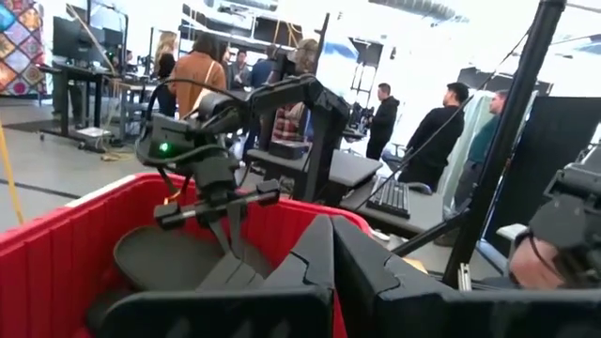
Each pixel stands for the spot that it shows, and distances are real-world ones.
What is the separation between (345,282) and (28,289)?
418 mm

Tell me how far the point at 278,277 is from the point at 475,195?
2.433 ft

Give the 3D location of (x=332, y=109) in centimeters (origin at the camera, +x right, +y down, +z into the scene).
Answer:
(6.3, -13.1, 63.5)

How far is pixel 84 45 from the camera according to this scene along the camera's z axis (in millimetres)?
3671

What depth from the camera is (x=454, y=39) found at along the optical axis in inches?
177.21

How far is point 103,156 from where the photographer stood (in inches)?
142.90

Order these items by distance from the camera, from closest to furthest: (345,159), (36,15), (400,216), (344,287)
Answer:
(344,287)
(400,216)
(345,159)
(36,15)

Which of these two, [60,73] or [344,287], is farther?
[60,73]

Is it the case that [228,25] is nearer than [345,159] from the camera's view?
No

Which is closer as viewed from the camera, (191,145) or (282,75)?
(191,145)

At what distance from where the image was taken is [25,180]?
2681 millimetres

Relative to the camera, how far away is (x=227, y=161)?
44.9cm

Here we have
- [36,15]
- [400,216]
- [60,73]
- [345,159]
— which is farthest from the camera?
[36,15]

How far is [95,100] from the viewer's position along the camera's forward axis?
4024 millimetres

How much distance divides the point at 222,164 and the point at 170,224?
11.6 centimetres

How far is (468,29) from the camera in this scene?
173.90 inches

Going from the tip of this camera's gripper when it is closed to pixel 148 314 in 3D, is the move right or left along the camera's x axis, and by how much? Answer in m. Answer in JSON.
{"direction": "left", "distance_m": 0.028}

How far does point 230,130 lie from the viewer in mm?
477

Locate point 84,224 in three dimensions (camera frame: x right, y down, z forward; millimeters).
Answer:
(-297, 72, 409)

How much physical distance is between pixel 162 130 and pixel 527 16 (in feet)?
17.632

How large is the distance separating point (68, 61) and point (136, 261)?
437.9 cm

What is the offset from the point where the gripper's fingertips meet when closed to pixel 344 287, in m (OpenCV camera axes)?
(0.002, 0.014, -0.023)

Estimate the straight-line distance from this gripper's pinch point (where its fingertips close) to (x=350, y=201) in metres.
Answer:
1.034

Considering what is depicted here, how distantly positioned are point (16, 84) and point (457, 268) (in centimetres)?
656.5

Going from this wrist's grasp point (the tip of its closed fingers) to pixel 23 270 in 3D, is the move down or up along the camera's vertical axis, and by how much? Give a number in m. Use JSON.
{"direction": "down", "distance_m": 0.088}

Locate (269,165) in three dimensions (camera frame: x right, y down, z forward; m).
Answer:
(-0.133, -0.026, 1.239)

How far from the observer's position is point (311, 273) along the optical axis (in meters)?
0.064
